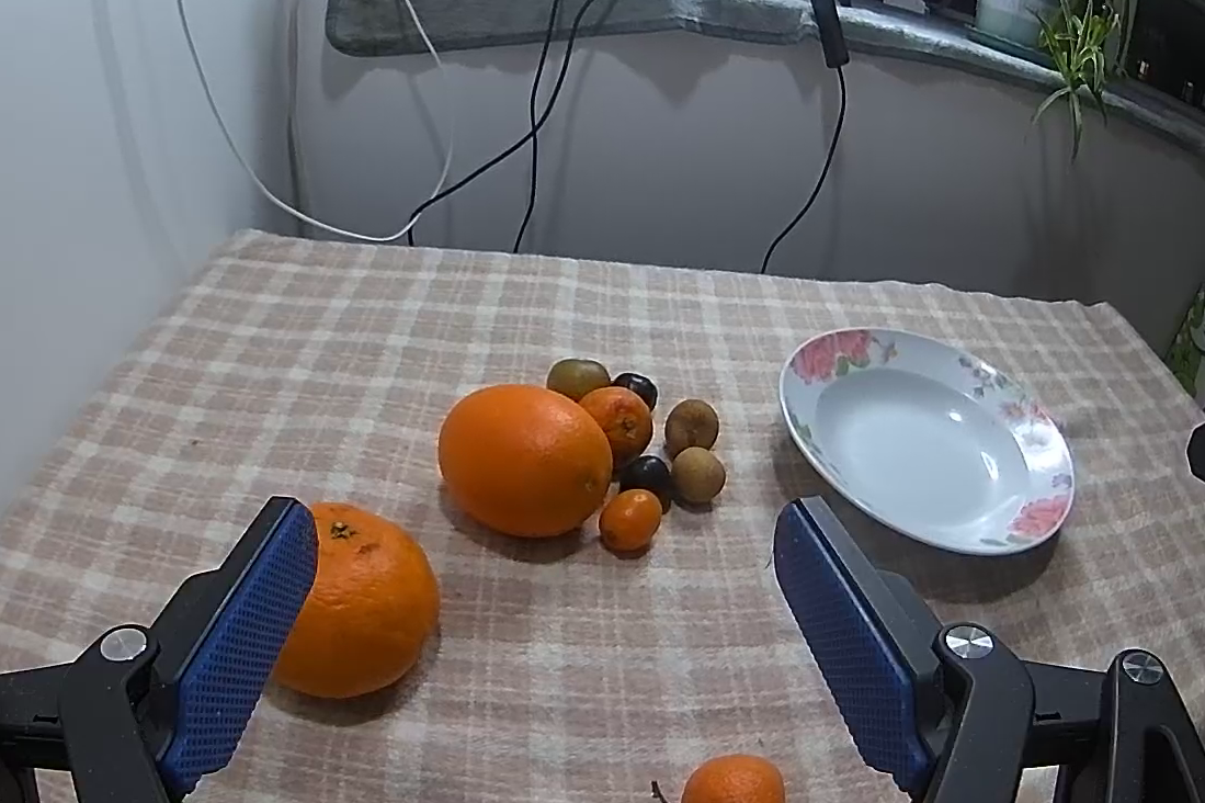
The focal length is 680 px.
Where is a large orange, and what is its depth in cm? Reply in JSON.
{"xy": [525, 457], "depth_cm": 25.6}
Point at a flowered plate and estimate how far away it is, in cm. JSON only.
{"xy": [916, 428], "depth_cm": 34.0}
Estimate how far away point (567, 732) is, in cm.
20.4
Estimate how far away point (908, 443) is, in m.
0.330
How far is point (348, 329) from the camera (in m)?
0.397
